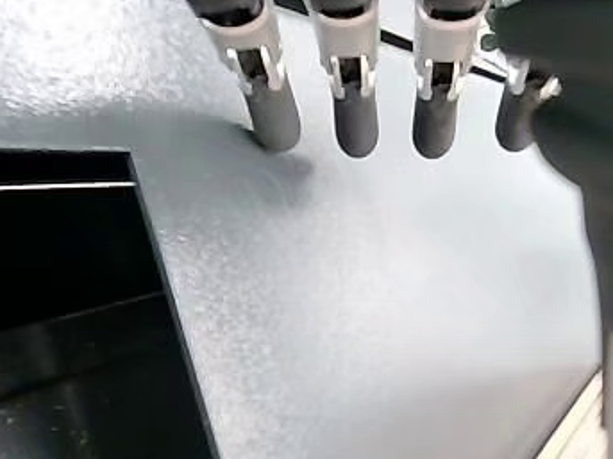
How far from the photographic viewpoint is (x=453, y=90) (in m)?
0.149

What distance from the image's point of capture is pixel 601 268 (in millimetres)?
59

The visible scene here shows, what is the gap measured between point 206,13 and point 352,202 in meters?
0.086

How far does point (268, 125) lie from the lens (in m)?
0.152

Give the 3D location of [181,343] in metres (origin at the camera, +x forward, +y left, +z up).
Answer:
(0.127, 0.027, -0.025)

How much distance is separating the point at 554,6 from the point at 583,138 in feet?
0.042

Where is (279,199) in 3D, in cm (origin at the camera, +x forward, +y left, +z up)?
(16.2, 0.7, 0.8)

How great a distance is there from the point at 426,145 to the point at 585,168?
0.120 metres

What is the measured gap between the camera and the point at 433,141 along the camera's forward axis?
16.9 cm

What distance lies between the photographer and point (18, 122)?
4.74 inches

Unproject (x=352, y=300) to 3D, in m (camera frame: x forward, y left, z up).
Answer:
(0.171, -0.014, -0.022)

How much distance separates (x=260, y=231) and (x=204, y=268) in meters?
0.022

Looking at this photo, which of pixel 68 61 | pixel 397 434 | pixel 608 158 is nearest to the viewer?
pixel 608 158

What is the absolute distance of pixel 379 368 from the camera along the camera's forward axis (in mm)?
169

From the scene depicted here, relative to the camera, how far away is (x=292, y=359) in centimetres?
14.5

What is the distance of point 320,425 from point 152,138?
8.0 centimetres

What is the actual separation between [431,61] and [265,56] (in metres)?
0.040

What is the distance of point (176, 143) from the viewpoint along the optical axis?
0.471 ft

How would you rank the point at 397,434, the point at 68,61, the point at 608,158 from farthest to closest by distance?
the point at 397,434 → the point at 68,61 → the point at 608,158

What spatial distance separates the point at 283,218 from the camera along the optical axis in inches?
6.32

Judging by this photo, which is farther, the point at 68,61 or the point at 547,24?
the point at 68,61

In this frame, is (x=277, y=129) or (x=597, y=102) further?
(x=277, y=129)
